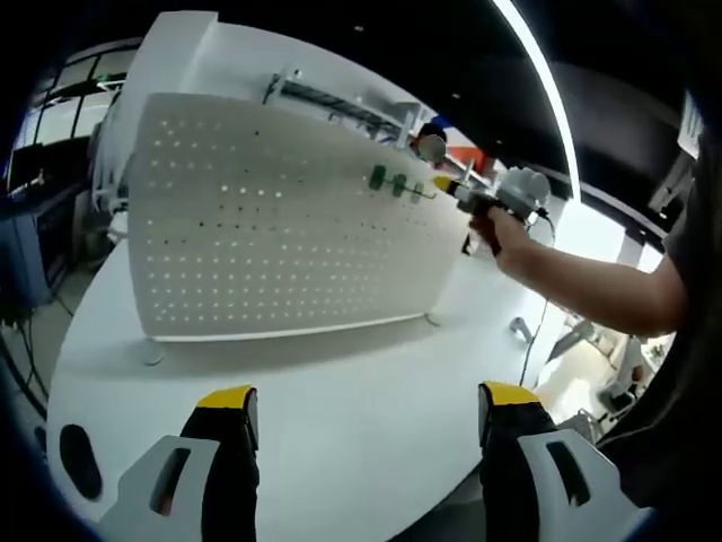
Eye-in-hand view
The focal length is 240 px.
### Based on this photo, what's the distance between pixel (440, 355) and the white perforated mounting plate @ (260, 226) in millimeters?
roughly 469 millimetres

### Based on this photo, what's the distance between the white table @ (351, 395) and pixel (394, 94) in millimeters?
roughly 3513 millimetres

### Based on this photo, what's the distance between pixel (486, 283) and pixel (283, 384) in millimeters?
roughly 1283 millimetres

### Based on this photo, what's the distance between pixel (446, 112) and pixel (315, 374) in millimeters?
roughly 4010 millimetres

